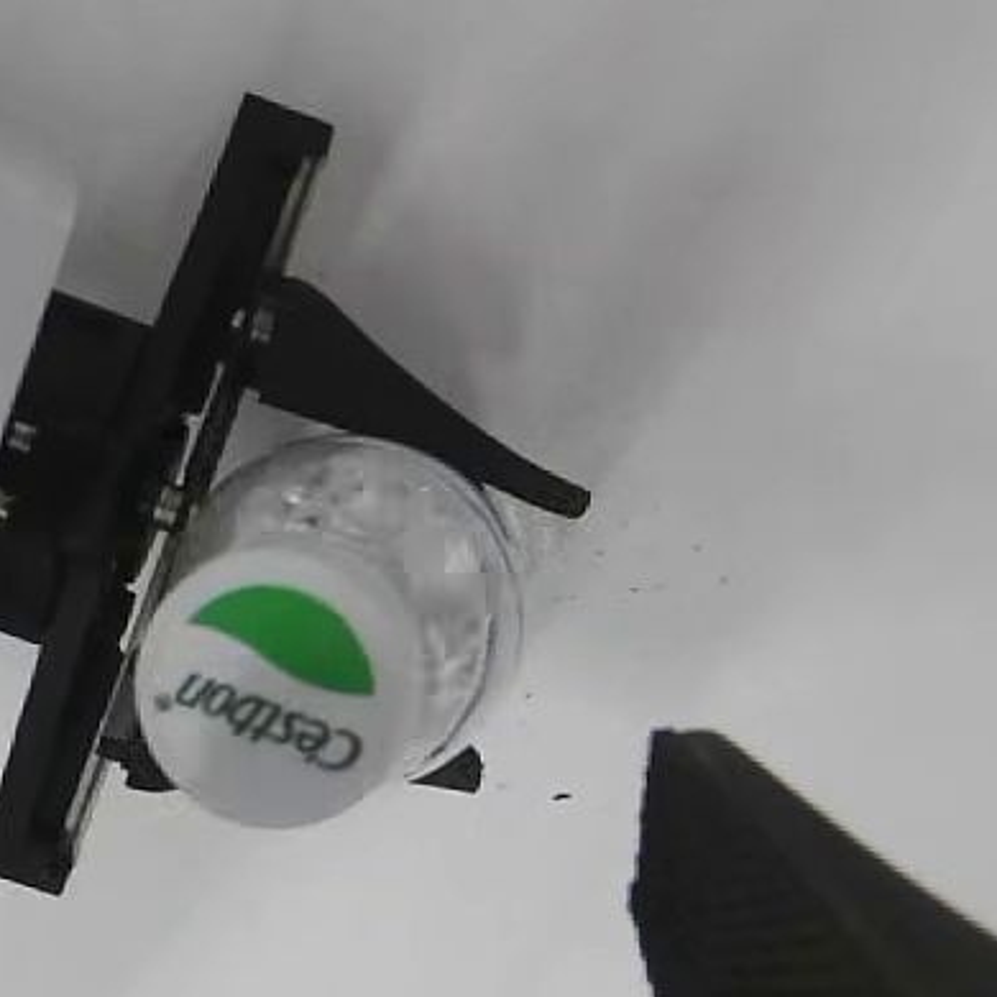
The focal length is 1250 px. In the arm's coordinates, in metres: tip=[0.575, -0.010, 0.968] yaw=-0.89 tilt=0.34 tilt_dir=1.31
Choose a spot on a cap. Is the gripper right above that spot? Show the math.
Cap: pixel (262, 694)
Going straight down, the gripper lands at: (341, 780)
Error right in the image ≈ -0.008 m
Error up in the image ≈ 0.009 m
Image right, in the arm's axes = (cos(yaw), sin(yaw)) = (cos(-0.89), sin(-0.89)) = (0.629, -0.777)
Image up, in the arm's axes = (-sin(yaw), cos(yaw)) = (0.777, 0.629)
Move = error right · image right + error up · image up = -0.008 · (0.629, -0.777) + 0.009 · (0.777, 0.629) = (0.002, 0.012) m
Target = tip + move = (0.575, -0.010) + (0.002, 0.012) = (0.577, 0.002) m
Distance to move = √(0.002² + 0.012²) = 0.012 m
Lined up (within 0.02 m)? 0.012 < 0.02, so yes
